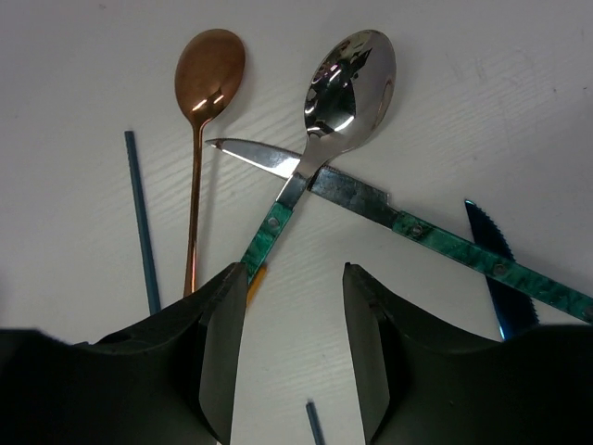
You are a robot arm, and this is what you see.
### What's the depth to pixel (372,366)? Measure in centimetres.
Roughly 9.2 centimetres

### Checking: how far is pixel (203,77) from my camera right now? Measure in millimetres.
Roughly 199 millimetres

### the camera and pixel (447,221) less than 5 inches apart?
No

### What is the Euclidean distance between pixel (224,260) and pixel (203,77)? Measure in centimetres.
Roughly 10.9 centimetres

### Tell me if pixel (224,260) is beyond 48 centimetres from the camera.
No

